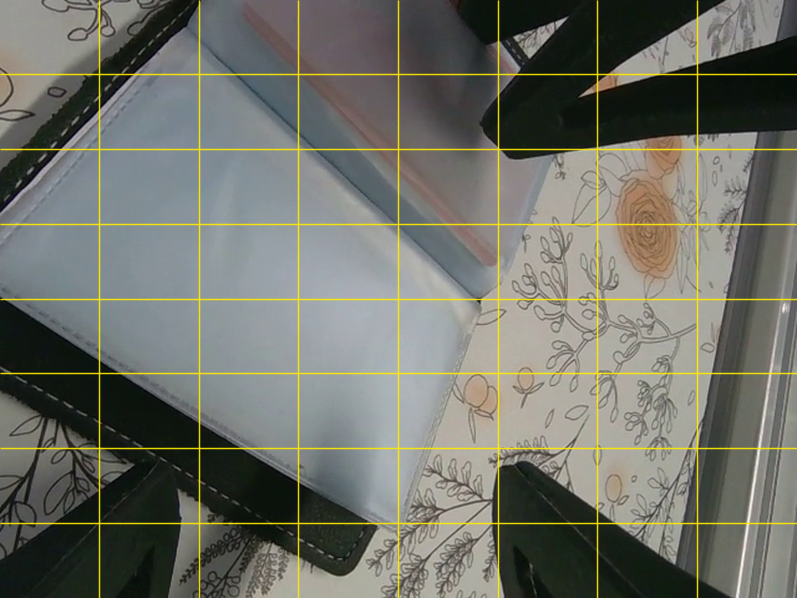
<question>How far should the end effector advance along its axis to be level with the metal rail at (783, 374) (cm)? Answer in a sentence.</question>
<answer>To be level with the metal rail at (783, 374), the gripper must still advance 13.4 cm.</answer>
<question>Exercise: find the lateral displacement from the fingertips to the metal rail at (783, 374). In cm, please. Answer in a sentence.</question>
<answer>Lining my fingers up with the metal rail at (783, 374) takes a sideways move of 20.2 cm to the right.</answer>
